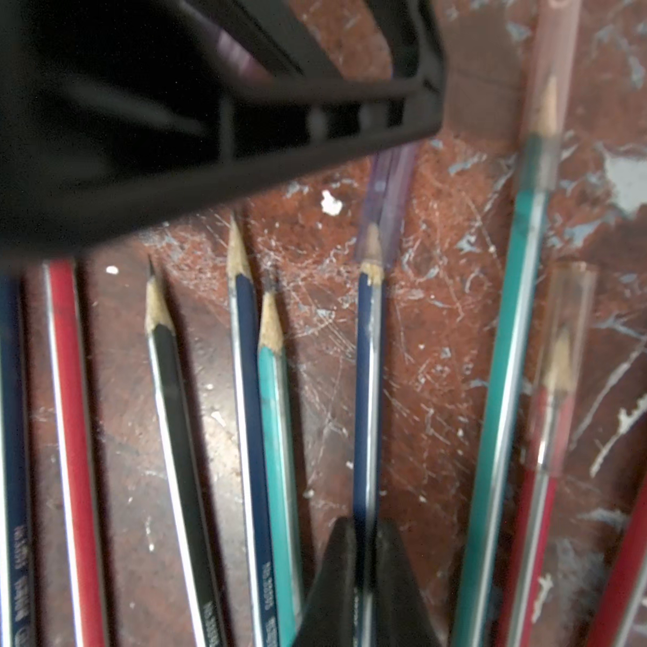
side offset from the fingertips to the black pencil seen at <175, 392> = 2.0 inches left
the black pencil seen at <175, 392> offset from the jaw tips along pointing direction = 0.7 inches
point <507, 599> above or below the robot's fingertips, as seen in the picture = below
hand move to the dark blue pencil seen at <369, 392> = 0.0 inches right, then 1.2 inches up, then 0.6 inches forward
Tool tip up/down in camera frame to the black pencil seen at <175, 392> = up
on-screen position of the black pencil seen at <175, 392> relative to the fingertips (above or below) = above
